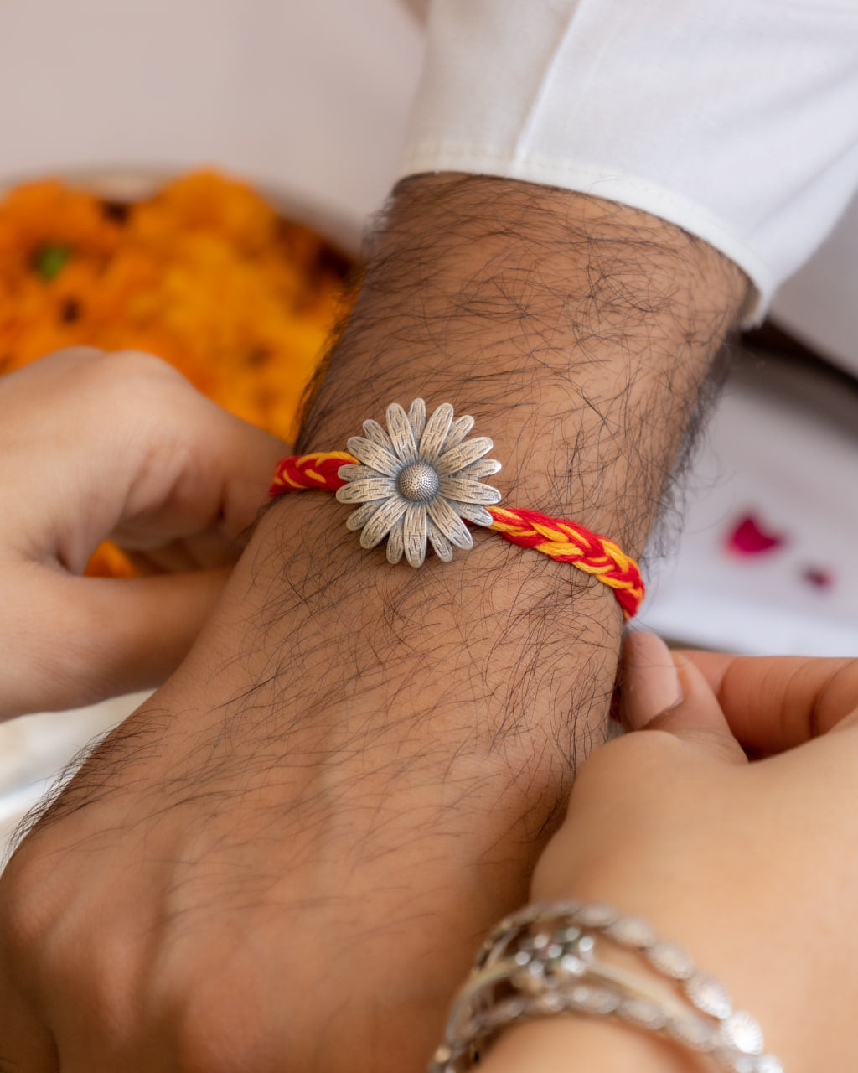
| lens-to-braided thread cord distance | 23.7 cm |
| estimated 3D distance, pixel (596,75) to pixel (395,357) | 6.2 cm |
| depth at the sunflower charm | 24.0 cm |
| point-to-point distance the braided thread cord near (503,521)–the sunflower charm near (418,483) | 1.6 cm |
